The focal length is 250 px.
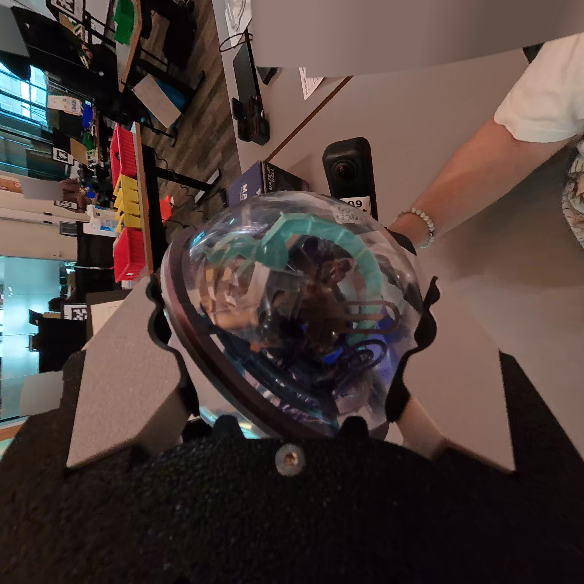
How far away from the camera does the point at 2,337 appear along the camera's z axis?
433.5cm

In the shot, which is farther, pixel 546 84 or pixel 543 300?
pixel 543 300

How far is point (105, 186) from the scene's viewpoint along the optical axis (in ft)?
6.79

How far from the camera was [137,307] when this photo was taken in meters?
0.10

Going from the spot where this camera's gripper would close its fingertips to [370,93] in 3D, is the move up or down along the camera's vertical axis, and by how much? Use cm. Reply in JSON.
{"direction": "up", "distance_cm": 45.8}

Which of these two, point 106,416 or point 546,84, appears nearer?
point 106,416

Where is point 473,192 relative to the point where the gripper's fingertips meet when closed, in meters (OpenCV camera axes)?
(0.230, -0.112, 0.158)

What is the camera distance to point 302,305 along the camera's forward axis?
0.12m

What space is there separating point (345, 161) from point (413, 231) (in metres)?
0.14

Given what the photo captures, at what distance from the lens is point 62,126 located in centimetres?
437.9

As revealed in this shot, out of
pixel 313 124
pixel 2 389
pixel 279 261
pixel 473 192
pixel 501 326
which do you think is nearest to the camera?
pixel 279 261

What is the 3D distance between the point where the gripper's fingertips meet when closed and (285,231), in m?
0.03

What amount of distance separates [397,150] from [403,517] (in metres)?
0.64

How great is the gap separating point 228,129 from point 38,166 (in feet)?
16.84

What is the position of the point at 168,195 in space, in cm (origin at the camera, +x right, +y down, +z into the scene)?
(-176.9, -138.1, 350.5)

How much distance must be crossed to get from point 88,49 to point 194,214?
7.021 feet

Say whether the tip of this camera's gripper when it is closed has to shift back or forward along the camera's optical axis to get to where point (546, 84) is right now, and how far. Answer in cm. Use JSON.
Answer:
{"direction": "forward", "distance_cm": 8.4}

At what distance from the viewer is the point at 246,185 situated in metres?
0.64

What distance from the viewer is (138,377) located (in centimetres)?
7.1

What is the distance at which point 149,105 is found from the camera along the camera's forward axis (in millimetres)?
2741

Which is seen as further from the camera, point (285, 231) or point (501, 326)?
point (501, 326)

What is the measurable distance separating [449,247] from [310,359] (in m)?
0.48

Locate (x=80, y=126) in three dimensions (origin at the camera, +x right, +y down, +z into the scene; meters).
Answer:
(-3.838, -2.990, 4.439)

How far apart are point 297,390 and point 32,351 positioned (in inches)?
248.20

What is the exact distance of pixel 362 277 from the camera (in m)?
0.12

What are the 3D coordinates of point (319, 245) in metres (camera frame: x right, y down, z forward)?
(0.014, -0.024, 0.127)

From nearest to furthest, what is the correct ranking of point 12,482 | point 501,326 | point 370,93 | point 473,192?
point 12,482
point 473,192
point 501,326
point 370,93
